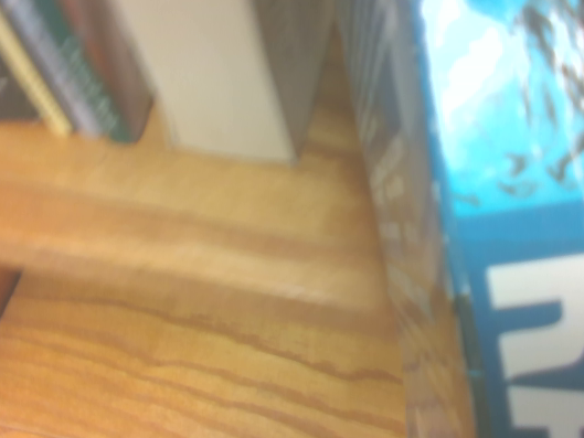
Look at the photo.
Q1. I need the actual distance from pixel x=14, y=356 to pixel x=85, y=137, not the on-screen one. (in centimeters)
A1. 36.4

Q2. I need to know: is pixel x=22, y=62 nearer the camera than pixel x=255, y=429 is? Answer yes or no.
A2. yes

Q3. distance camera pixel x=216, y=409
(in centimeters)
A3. 50.5

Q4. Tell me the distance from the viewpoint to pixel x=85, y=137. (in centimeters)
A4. 22.0

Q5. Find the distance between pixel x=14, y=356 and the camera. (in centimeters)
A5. 52.5

